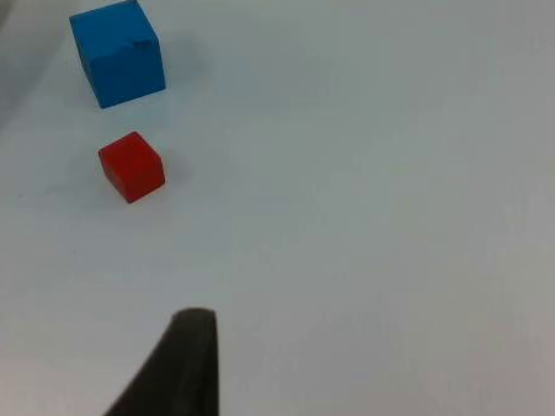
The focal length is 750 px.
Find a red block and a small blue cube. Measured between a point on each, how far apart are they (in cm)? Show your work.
Red block: at (132, 165), depth: about 46.4 cm
Small blue cube: at (116, 37), depth: about 50.3 cm
Gap across the image: about 8.7 cm
Depth gap = 50.3 - 46.4 = 3.9 cm
Distance = sqrt(gap across the image^2 + depth gap^2) = sqrt(8.7^2 + 3.9^2) = 9.5 cm
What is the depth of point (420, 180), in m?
0.48
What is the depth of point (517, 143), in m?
0.50
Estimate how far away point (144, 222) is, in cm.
46.7
